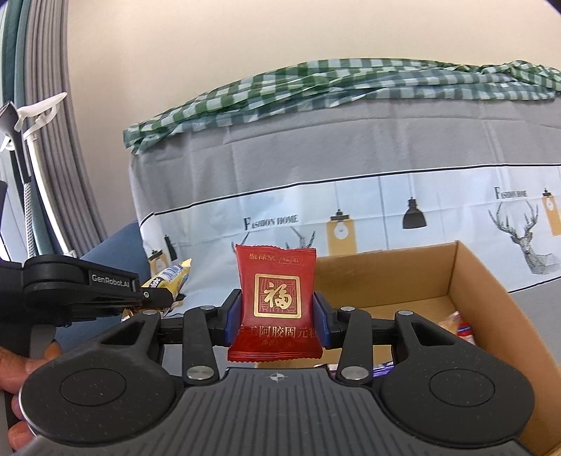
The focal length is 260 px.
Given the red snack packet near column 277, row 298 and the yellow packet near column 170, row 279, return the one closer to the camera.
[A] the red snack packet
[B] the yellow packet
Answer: [A]
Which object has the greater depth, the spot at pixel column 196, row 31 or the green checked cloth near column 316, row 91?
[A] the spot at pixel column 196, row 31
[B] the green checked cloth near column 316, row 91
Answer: [A]
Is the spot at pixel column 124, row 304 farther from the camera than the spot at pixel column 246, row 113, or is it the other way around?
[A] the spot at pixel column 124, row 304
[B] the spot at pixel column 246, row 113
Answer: [B]
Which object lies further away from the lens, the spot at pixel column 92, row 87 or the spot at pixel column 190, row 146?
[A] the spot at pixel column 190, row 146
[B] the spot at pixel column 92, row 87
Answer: [B]
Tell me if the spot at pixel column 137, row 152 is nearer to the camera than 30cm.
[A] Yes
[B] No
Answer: [B]
